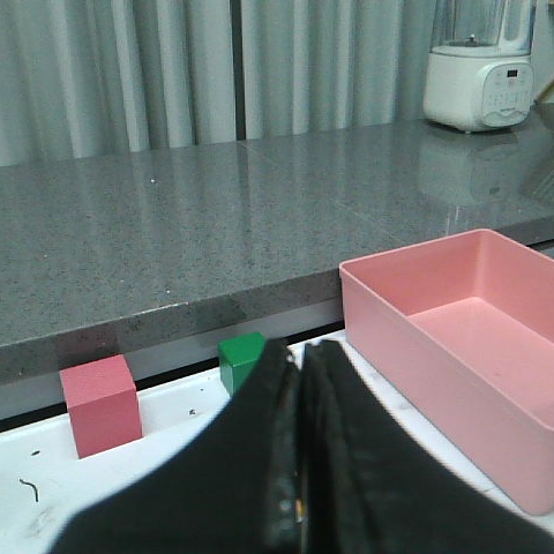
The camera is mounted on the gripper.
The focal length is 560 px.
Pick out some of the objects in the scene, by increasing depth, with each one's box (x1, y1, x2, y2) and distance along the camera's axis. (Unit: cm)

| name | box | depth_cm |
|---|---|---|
| red block | [60, 355, 142, 458] | 51.6 |
| green block | [218, 332, 265, 396] | 59.0 |
| white blender | [424, 0, 536, 132] | 121.5 |

